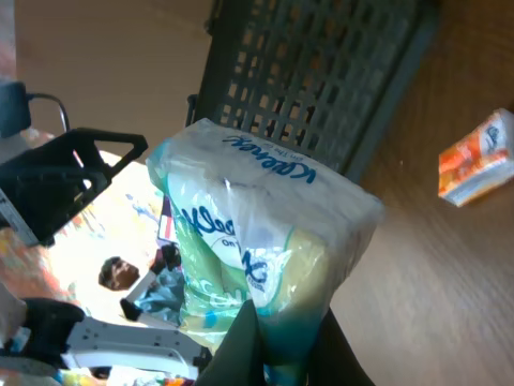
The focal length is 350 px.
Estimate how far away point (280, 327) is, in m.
0.08
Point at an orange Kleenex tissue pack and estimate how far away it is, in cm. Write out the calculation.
Location: (486, 159)
Edges: (468, 135), (495, 187)
Apparent size = sqrt((495 - 468)^2 + (187 - 135)^2) = 59 px
True size: about 5.1 cm
Distance = focal length * true size / apparent size = 350 * 5.1 / 59 = 30.3 cm
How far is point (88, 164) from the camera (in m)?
0.38
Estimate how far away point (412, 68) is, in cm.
49.0
